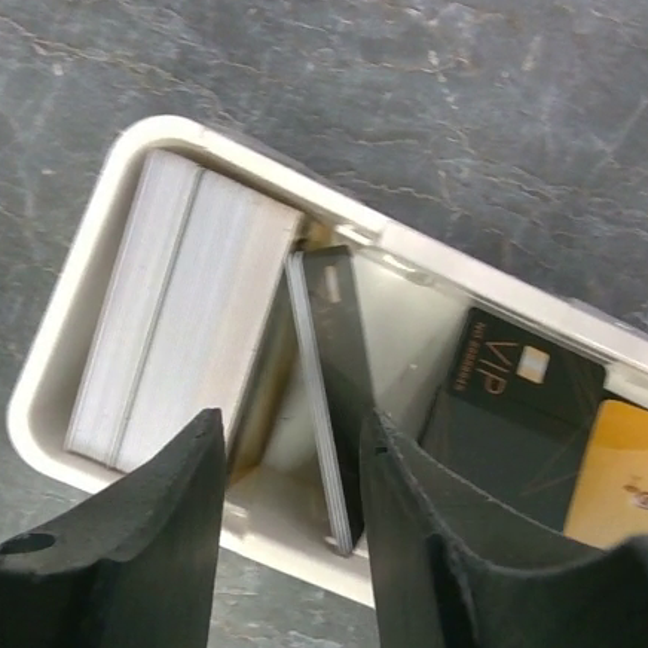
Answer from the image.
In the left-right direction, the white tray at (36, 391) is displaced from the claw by 67 millimeters to the left.
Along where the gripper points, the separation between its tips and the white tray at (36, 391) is 15 millimeters.
